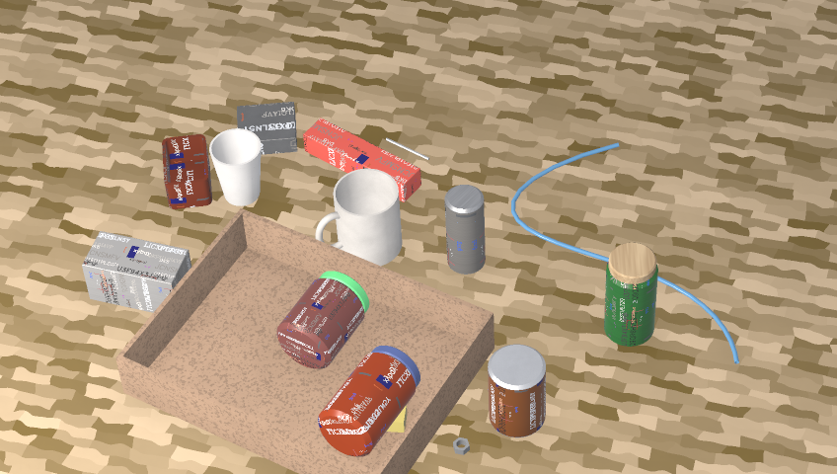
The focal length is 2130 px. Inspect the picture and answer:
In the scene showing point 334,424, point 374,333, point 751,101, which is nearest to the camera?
point 334,424

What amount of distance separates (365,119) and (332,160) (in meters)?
0.104

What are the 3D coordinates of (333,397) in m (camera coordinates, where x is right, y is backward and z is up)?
(-0.109, -2.718, -0.205)

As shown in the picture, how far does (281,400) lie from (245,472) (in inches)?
4.75

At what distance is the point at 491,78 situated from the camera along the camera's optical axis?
10.543ft

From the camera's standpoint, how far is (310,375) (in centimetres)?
284.7

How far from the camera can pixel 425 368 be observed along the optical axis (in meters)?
2.847

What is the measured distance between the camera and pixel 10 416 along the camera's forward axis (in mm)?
2826

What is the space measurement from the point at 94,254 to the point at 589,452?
73.0 centimetres

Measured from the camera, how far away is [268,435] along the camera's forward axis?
271.7cm

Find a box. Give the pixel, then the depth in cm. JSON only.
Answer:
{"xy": [133, 271], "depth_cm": 288.9}

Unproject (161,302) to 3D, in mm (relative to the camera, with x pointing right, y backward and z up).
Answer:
(-351, -2910, -90)

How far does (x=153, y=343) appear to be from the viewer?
285.3cm

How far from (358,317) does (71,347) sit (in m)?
0.398

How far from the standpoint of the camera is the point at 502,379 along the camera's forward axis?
2.694 meters

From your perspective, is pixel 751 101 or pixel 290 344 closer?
pixel 290 344

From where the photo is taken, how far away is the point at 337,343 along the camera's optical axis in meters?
2.815

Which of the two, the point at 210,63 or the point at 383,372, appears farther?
the point at 210,63

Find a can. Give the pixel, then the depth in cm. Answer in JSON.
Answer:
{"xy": [465, 229], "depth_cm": 288.2}
